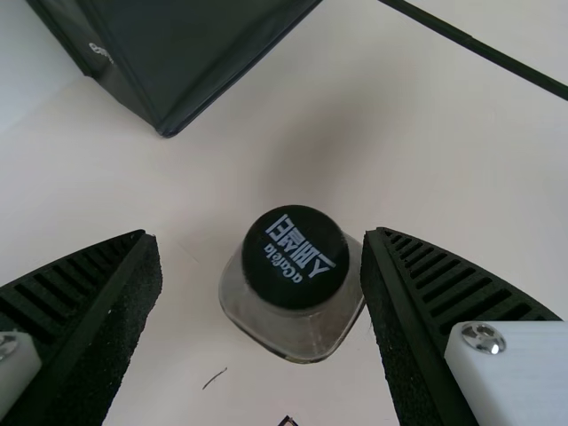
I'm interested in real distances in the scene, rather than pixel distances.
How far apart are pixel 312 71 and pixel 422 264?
0.983 feet

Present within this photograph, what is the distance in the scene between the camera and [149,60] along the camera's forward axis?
10.81 inches

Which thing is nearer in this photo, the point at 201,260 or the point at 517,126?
the point at 201,260

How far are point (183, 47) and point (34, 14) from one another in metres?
0.140

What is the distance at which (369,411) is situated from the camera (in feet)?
0.805

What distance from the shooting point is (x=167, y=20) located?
0.262m

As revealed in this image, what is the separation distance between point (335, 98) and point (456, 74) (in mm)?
127

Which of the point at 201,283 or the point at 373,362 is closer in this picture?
the point at 373,362

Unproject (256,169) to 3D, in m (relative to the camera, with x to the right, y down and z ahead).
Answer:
(-0.026, -0.035, 0.316)

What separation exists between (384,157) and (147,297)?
257 mm

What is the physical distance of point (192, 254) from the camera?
29.1cm

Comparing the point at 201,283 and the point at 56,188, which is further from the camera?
the point at 56,188

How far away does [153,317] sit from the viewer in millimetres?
274

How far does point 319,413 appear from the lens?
0.808 feet

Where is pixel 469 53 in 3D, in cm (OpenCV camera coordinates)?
(19.2, -15.9, 35.4)

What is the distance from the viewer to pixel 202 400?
0.826 ft

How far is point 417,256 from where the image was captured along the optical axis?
3.98 inches
